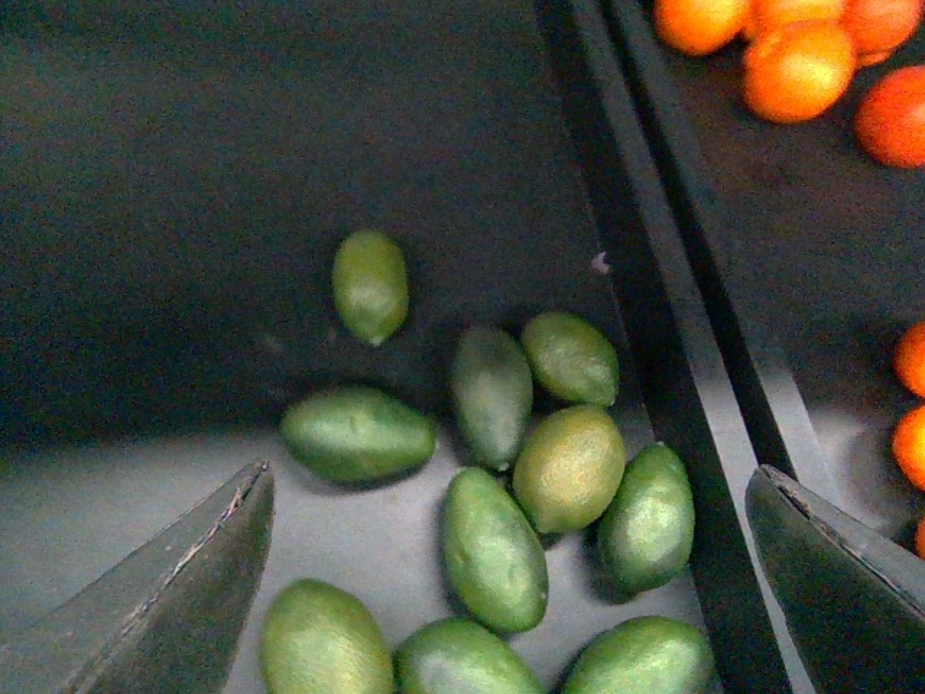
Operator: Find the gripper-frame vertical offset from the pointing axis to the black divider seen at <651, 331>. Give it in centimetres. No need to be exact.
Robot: 12 down
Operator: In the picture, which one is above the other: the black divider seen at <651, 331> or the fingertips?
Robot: The black divider seen at <651, 331>
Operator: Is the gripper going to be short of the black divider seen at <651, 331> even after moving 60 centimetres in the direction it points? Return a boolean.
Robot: False
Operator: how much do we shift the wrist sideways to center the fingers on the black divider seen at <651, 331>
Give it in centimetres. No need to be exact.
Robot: 13 to the right
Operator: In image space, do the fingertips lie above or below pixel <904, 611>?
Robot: Above
